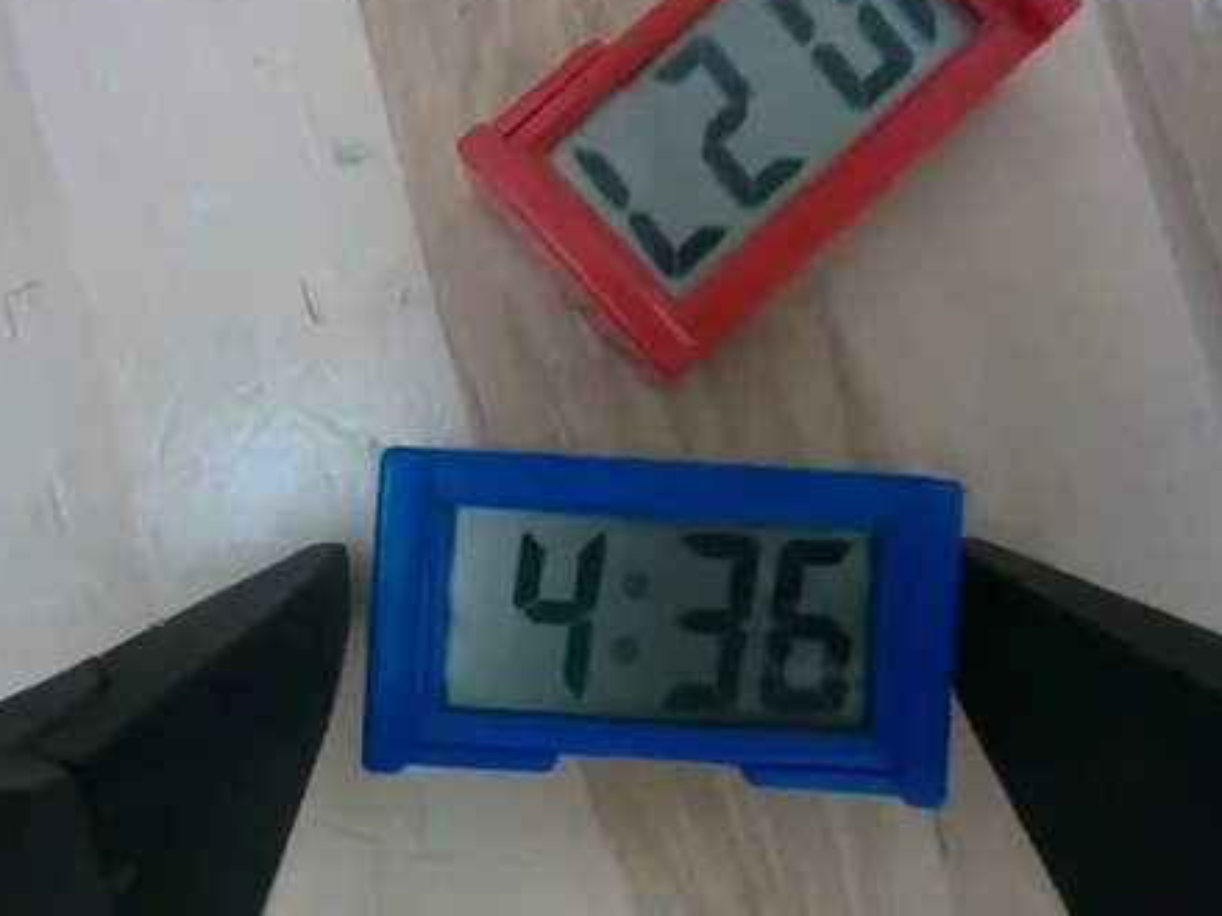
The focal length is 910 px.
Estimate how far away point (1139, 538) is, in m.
0.113
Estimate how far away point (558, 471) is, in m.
0.099
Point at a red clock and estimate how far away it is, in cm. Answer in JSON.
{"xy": [716, 135], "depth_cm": 10.2}
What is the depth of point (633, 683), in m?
0.099
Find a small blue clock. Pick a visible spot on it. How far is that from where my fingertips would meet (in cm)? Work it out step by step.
Where the fingertips would meet: at (654, 583), depth ≈ 11.0 cm
Small blue clock: at (641, 608), depth ≈ 9.9 cm
Ahead = object depth - fingertip depth = 9.9 - 11.0 = -1.1 cm
Right of the fingertips ≈ -0.2 cm
Down from the fingertips ≈ 0.1 cm
Straight-line distance = √(ahead² + right² + down²) = √((-1.1)² + (-0.2)² + 0.1²) = 1.1 cm
